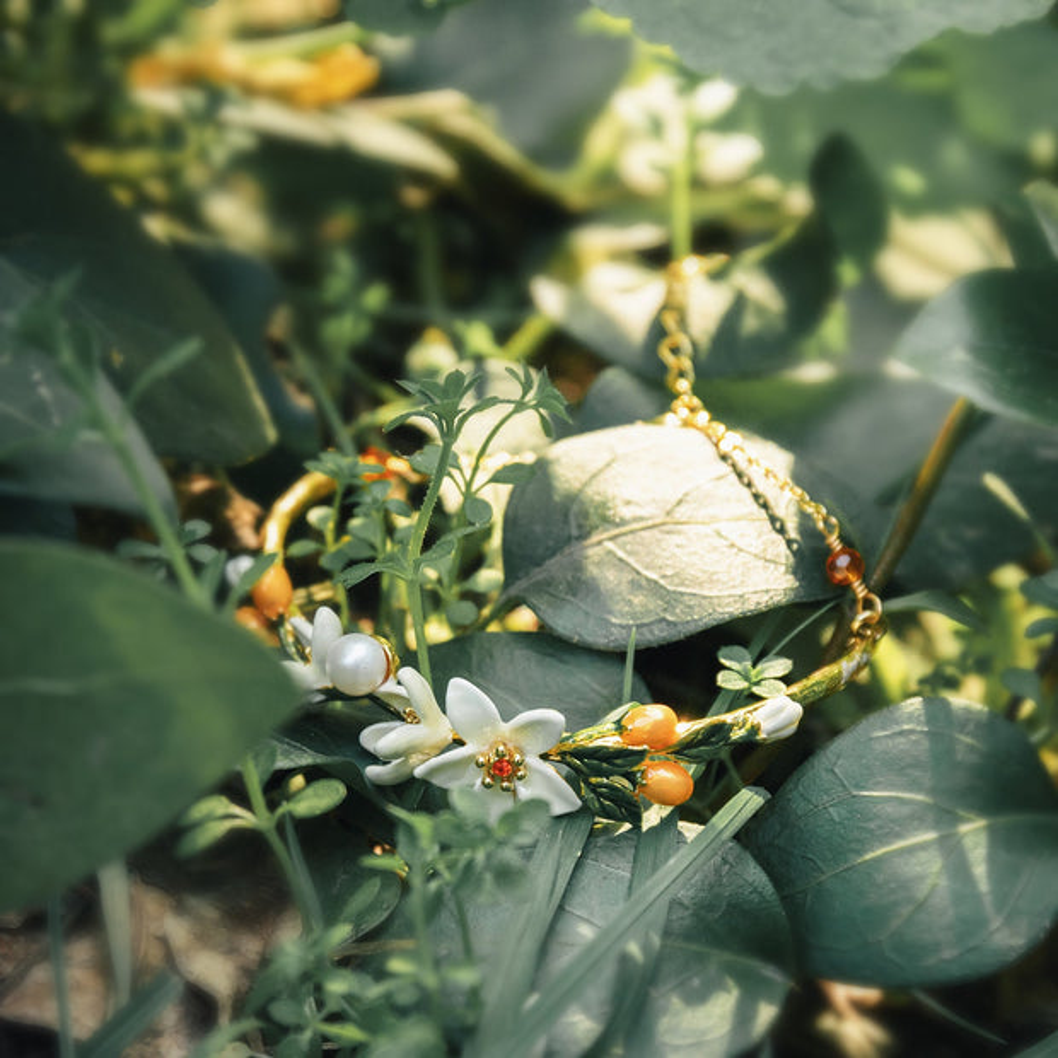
The straight-line distance between the broad green leaf located at <654, 540> and the white pearl bead located at <357, 664> is 40 millimetres.
From the viewpoint of this photo, the gold chain located at <736, 446> is 202 millimetres away.
The camera's distance to the thin green stalk located at <417, 555> comes out to 177 millimetres.
The camera sees the spot at <229, 483> at a depth of 221 millimetres.
Going straight from the gold chain located at <736, 446> to the white enamel flower located at <500, 755> covers 52 millimetres.
The white enamel flower located at <500, 755> has a depth from the camera of 177 millimetres.
Along the camera's viewing axis, the broad green leaf located at <654, 540> is 194 millimetres out.
